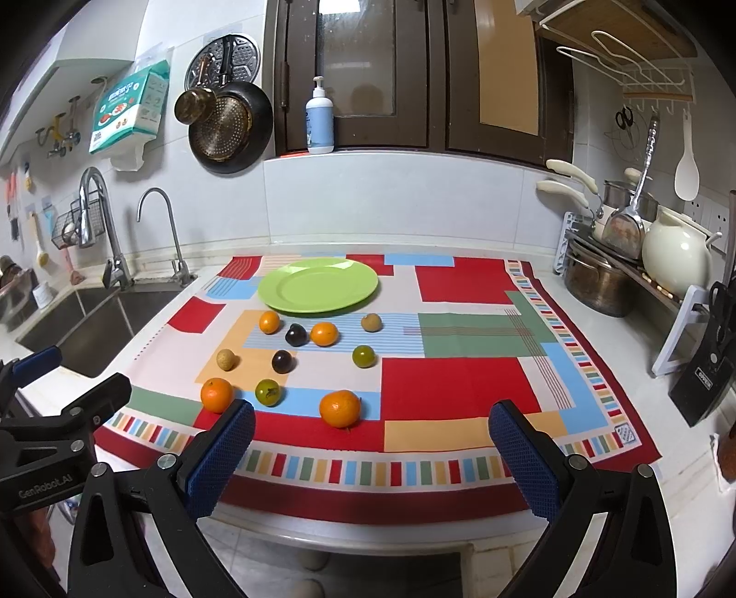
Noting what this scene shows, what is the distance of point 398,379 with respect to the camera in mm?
327

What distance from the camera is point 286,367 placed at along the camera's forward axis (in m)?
0.326

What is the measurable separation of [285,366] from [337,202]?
15.94 inches

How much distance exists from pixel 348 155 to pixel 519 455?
598mm

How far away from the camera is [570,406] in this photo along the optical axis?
27.0 centimetres

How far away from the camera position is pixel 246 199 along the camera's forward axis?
580 millimetres

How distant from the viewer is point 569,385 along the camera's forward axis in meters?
0.299

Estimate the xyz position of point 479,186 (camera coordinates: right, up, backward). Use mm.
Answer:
(236, 285, -545)

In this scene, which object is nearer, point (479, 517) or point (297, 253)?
point (479, 517)

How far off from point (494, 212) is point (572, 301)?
0.264m

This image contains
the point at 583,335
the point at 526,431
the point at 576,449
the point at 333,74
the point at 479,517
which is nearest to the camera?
the point at 526,431

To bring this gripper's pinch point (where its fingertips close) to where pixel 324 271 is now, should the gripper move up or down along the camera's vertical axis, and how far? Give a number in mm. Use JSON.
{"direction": "up", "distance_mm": 129}

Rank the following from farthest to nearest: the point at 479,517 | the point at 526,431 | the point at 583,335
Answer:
the point at 583,335 → the point at 479,517 → the point at 526,431

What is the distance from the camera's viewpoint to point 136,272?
0.661 meters

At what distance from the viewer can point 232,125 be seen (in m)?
0.443

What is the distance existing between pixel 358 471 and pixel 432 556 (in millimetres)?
103

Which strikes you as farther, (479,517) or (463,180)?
(463,180)

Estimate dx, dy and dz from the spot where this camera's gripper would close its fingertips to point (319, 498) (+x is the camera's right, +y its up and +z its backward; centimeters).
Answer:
(-4.5, -11.6, -7.0)

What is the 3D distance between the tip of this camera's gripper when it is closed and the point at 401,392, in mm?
188

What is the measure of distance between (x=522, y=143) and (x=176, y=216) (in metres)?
0.909

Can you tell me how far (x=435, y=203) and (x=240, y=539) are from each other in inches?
25.58

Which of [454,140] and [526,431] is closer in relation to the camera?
[526,431]

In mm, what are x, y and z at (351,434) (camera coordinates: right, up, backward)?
(-20, -115, -260)

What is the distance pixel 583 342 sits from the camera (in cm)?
37.6

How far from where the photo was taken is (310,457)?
0.772 feet

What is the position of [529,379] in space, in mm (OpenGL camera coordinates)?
(200, -80, -316)

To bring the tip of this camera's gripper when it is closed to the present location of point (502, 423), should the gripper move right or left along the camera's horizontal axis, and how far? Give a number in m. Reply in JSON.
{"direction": "right", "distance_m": 0.048}
